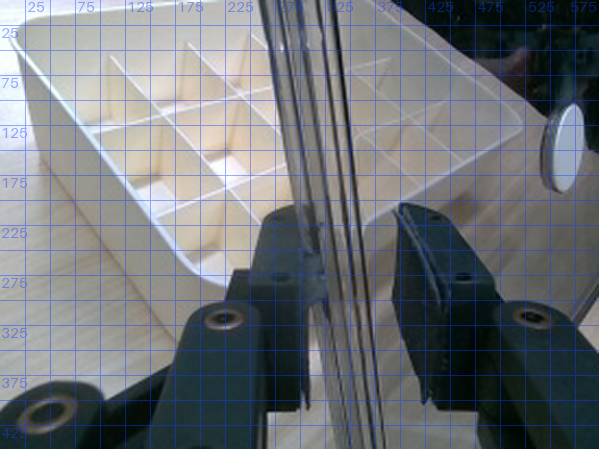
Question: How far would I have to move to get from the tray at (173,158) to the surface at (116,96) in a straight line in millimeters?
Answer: ~64 millimeters

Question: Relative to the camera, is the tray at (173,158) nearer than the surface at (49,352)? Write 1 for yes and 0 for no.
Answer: 0

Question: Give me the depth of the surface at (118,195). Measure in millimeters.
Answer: ~207 millimeters

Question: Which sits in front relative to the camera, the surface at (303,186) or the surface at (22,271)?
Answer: the surface at (303,186)

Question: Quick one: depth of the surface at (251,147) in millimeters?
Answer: ~318 millimeters

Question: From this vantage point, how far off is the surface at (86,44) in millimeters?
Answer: ~278 millimeters

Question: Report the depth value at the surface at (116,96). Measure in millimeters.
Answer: ~305 millimeters

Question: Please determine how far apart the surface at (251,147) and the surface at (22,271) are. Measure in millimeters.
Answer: ~153 millimeters

